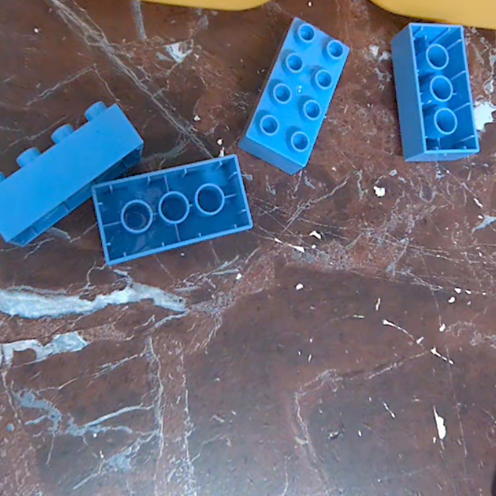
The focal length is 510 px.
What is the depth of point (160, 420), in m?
0.22
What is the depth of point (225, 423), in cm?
22.9
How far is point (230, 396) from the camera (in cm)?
23.2
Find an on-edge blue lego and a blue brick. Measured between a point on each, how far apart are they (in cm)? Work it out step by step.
On-edge blue lego: at (282, 132), depth ≈ 23.7 cm
Blue brick: at (163, 211), depth ≈ 21.9 cm
Gap across the image ≈ 6.3 cm
Depth gap = 23.7 − 21.9 = 1.8 cm
Total distance = √(gap across the image² + depth gap²) = √(6.3² + 1.8²) = 6.6 cm
